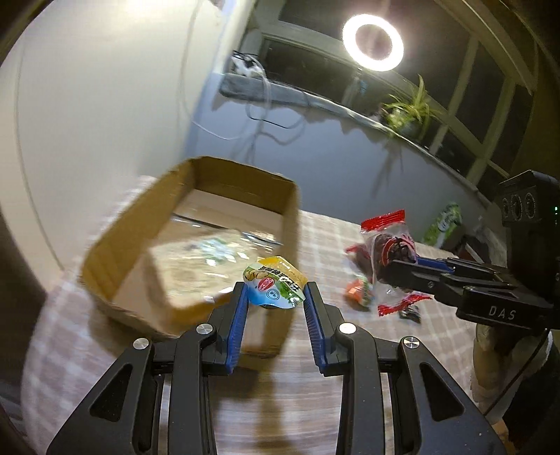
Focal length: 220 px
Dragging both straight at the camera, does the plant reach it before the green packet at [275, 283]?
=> no
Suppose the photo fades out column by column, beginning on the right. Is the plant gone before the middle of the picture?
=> yes
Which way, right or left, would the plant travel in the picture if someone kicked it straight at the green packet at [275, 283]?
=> left
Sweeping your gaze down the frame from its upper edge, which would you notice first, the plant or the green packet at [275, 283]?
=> the plant
